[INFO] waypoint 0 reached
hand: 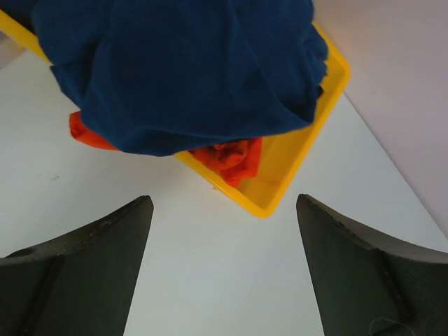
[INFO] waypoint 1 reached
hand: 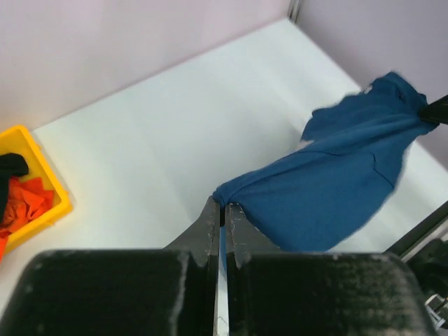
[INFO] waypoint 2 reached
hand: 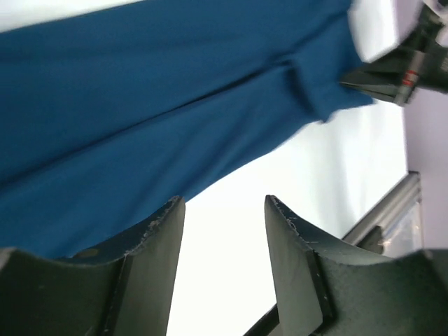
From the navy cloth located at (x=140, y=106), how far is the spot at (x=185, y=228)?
14.1 cm
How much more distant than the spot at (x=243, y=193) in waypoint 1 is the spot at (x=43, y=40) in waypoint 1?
38.9 cm
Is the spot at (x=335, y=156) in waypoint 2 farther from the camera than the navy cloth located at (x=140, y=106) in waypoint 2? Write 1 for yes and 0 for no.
1
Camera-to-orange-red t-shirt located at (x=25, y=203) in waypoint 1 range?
53.9 cm
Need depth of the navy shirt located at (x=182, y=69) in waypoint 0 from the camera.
19.0 cm
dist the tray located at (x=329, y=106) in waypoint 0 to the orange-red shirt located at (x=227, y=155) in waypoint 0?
17.4 cm
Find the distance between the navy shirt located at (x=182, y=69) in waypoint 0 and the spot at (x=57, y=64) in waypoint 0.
9.2 cm
